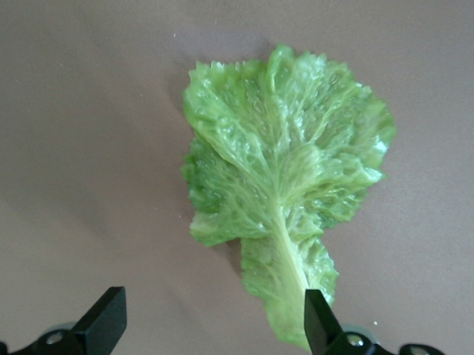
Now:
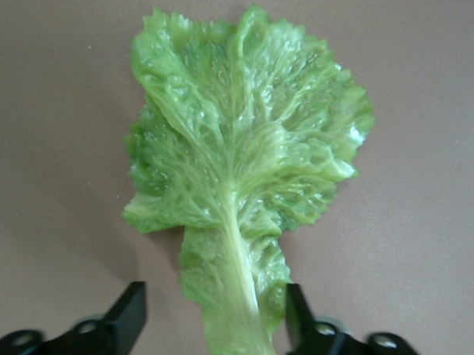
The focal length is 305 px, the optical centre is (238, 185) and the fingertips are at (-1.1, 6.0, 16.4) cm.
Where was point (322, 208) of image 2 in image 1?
[356, 206]
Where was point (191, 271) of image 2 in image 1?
[252, 273]
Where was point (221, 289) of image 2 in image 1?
[279, 285]
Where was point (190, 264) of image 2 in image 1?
[250, 267]
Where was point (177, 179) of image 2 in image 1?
[229, 197]
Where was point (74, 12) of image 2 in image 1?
[125, 69]
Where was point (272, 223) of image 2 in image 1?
[315, 226]
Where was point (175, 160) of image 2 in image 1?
[226, 182]
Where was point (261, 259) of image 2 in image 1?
[309, 256]
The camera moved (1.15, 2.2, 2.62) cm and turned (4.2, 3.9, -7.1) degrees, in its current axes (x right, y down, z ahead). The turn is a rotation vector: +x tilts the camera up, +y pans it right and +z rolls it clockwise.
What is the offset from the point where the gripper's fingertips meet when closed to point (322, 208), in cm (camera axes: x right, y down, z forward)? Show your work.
In image 1: (356, 206)
Lens distortion: small
Without the rotation = (356, 206) rotated by (-4.2, -3.9, 7.1) degrees = (329, 241)
Disparity in y = 241 - 208 = 33 px
Pixels from centre = 241 - 185 = 56 px
Depth = (focal length * move down - pixels from centre * move ahead) / disparity = (305 * 2.2 - 56 * 2.62) / 33 = (671 - 146.72) / 33 = 524.28 / 33 = 15.9 cm
Right of the camera = (x - centre x) * depth / focal length = (322 - 238) * 15.9 / 305 = 4.4 cm
Down from the camera = (y - centre y) * depth / focal length = (208 - 185) * 15.9 / 305 = 1.2 cm
From the fingertips = (right, down, depth) - fingertips = (4.4, 1.2, 15.9) - (-1.1, 6.0, 16.4) = (5.5, -4.8, -0.5) cm
If I closed now, would that point be between the fingertips? no
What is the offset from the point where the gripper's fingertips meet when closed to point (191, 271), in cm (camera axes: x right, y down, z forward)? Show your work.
In image 1: (252, 273)
Lens distortion: small
Without the rotation = (252, 273) rotated by (-4.2, -3.9, 7.1) degrees = (219, 298)
Disparity in x = 219 - 191 = 28 px
Pixels from centre = 219 - 238 = -19 px
Depth = (focal length * move right - pixels from centre * move ahead) / disparity = (305 * 1.15 - (-19) * 2.62) / 28 = (350.75 - (-49.78)) / 28 = 400.53 / 28 = 14.3 cm
Right of the camera = (x - centre x) * depth / focal length = (191 - 238) * 14.3 / 305 = -2.2 cm
Down from the camera = (y - centre y) * depth / focal length = (271 - 185) * 14.3 / 305 = 4.0 cm
From the fingertips = (right, down, depth) - fingertips = (-2.2, 4.0, 14.3) - (-1.1, 6.0, 16.4) = (-1.1, -2.0, -2.1) cm
If I closed now, would that point be between the fingertips? no
